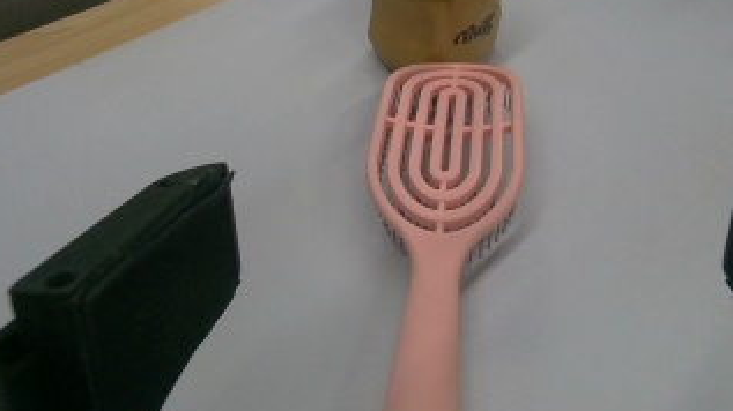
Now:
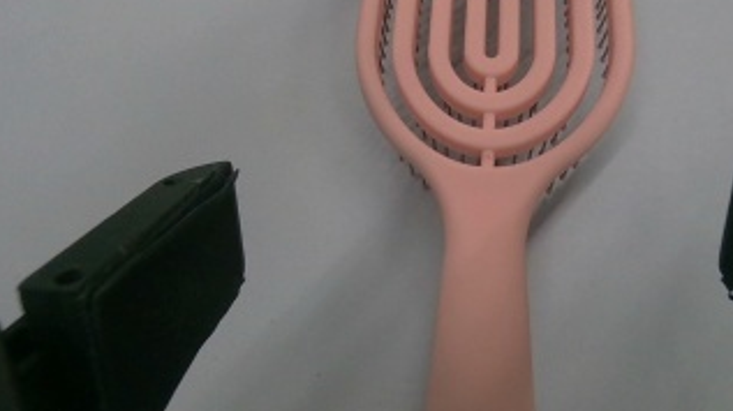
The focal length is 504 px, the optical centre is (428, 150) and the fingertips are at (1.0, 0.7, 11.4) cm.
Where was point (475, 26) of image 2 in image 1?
[436, 154]
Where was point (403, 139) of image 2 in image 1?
[390, 215]
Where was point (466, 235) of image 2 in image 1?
[425, 273]
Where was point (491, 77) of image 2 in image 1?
[443, 181]
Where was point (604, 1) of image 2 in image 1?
[510, 143]
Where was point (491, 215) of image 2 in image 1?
[440, 259]
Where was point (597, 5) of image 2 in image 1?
[506, 145]
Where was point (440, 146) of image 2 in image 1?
[412, 220]
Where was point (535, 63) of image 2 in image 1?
[469, 174]
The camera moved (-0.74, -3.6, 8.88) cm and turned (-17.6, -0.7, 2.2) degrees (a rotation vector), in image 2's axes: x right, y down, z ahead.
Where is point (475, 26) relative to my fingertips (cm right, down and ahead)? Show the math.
In image 1: (436, 154)
Lens distortion: small
Corrected for the turn = (436, 154) rotated by (17.6, 0.7, -2.2) degrees = (440, -6)
Disparity in x = 440 - 475 = -35 px
Pixels from centre = 440 - 428 = 12 px
Depth = (focal length × move right - pixels from centre × move ahead) / disparity = (504 × (-0.74) - 12 × 8.88) / (-35) = (-372.96 - 106.56) / (-35) = -479.52 / (-35) = 13.7 cm
Right of the camera = (x - centre x) × depth / focal length = (475 - 428) × 13.7 / 504 = 1.3 cm
Down from the camera = (y - centre y) × depth / focal length = (26 - 150) × 13.7 / 504 = -3.4 cm
From the fingertips = (right, down, depth) - fingertips = (1.3, -3.4, 13.7) - (1.0, 0.7, 11.4) = (0.3, -4.1, 2.3) cm
Would closing now pinch that exact spot? no
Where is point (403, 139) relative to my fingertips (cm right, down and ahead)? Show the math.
In image 1: (390, 215)
Lens distortion: small
Corrected for the turn = (390, 215) rotated by (17.6, 0.7, -2.2) degrees = (396, 60)
Disparity in y = 60 - 139 = -79 px
Pixels from centre = 60 - 150 = -90 px
Depth = (focal length × move down - pixels from centre × move ahead) / disparity = (504 × (-3.6) - (-90) × 8.88) / (-79) = (-1814.4 - (-799.2)) / (-79) = -1015.2 / (-79) = 12.9 cm
Right of the camera = (x - centre x) × depth / focal length = (403 - 428) × 12.9 / 504 = -0.6 cm
Down from the camera = (y - centre y) × depth / focal length = (139 - 150) × 12.9 / 504 = -0.3 cm
From the fingertips = (right, down, depth) - fingertips = (-0.6, -0.3, 12.9) - (1.0, 0.7, 11.4) = (-1.6, -1.0, 1.5) cm
Would closing now pinch that exact spot? no
